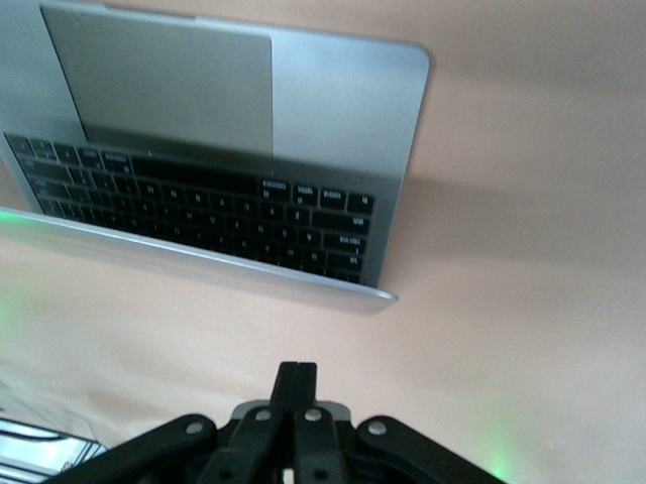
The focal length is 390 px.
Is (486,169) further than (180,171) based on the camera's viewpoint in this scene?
No

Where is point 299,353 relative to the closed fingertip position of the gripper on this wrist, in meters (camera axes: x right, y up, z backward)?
(-0.016, -0.055, -0.242)

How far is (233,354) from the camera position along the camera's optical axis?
1.417ft

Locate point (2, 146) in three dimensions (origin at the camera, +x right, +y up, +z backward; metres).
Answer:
(-0.244, 0.073, -0.293)

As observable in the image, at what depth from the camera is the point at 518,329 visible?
324mm

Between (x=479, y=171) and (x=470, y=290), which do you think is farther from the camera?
(x=470, y=290)

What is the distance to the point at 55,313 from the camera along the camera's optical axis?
44.9 centimetres

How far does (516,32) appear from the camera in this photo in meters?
0.192

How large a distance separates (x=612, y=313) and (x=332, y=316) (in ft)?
0.725

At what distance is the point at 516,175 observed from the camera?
0.239 meters

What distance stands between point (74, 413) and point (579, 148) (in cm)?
78.8

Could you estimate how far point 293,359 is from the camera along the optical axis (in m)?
0.417

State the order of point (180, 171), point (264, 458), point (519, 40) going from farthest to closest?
point (180, 171)
point (519, 40)
point (264, 458)

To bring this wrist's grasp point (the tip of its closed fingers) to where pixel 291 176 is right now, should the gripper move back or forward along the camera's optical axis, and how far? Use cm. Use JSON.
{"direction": "forward", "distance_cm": 9.8}

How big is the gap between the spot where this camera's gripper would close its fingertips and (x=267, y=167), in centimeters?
14.9

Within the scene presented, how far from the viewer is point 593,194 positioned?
0.779 ft

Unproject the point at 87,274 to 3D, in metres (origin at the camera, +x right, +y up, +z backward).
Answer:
(-0.238, -0.031, -0.388)

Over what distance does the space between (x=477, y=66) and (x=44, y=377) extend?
27.09 inches

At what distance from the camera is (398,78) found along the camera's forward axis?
20.9 centimetres

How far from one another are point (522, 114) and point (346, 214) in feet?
0.401

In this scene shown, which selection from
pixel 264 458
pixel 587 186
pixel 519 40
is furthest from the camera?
pixel 587 186

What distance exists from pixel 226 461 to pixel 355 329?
281mm

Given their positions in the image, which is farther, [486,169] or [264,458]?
[486,169]

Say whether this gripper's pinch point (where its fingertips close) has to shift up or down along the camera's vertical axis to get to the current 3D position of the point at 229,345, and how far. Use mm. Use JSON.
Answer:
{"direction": "down", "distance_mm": 51}

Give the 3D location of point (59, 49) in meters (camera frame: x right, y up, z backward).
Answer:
(-0.161, 0.117, -0.234)

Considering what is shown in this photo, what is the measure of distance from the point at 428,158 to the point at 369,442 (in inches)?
7.20

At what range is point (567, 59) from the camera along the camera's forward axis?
195 mm
